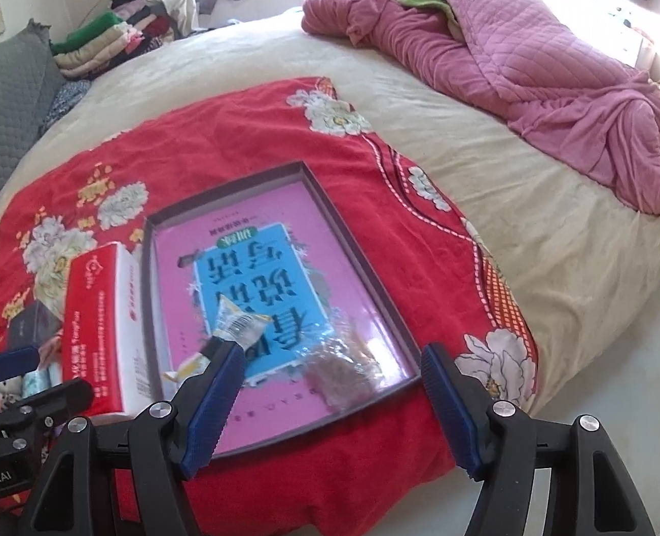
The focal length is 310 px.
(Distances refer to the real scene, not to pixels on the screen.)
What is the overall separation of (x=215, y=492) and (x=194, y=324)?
0.554ft

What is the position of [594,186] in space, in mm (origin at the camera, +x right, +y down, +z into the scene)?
(477, -146, 402)

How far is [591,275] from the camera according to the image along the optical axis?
295 millimetres

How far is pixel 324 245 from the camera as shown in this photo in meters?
0.347

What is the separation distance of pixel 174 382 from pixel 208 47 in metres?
1.337

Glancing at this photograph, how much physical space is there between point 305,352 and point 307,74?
0.684m

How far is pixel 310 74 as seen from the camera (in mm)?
671

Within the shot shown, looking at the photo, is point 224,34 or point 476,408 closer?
point 476,408

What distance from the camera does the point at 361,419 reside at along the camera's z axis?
0.787 feet

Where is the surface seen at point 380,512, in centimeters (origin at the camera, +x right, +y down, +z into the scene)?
(4.5, 22.4, 21.9)

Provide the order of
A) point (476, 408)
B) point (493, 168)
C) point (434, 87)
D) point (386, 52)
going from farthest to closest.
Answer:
1. point (386, 52)
2. point (434, 87)
3. point (493, 168)
4. point (476, 408)

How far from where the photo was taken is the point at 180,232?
14.58 inches

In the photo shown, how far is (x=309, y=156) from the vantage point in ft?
1.447

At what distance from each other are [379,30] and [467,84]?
1.211 ft

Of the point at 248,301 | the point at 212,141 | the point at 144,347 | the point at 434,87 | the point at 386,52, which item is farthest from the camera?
the point at 386,52

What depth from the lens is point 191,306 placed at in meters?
0.312

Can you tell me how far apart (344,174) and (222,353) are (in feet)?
1.149

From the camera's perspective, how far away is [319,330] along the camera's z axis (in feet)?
0.952

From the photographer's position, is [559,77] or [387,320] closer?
[387,320]

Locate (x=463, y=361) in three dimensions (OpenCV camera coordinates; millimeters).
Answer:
(118, 84, 252)

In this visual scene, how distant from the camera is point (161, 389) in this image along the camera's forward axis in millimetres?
244

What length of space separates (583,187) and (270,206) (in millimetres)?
518

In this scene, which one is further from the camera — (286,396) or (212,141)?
(212,141)
